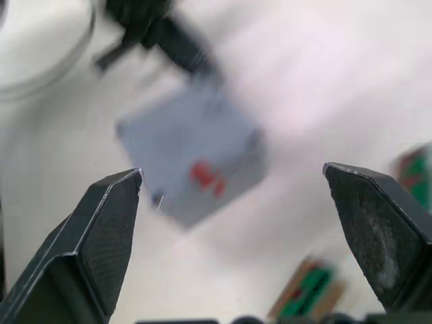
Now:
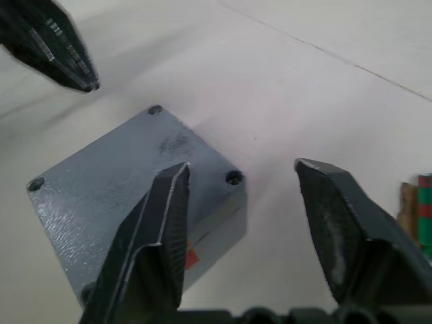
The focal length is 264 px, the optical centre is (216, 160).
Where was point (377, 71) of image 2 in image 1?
out of view
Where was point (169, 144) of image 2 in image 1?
moved
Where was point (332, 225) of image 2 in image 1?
on the gripper
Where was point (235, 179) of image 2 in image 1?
moved
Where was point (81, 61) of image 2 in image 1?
moved
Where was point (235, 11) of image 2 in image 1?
out of view
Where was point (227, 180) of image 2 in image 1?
moved
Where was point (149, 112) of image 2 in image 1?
moved
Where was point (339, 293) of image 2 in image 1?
on the gripper
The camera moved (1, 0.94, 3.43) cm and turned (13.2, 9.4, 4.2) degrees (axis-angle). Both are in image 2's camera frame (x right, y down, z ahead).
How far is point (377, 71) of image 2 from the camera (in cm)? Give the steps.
In image 1: out of view, so can't triangulate
Estimated depth ≈ 23.6 cm
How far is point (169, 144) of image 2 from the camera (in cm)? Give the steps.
In image 1: it moved, so can't triangulate
Estimated depth ≈ 13.0 cm
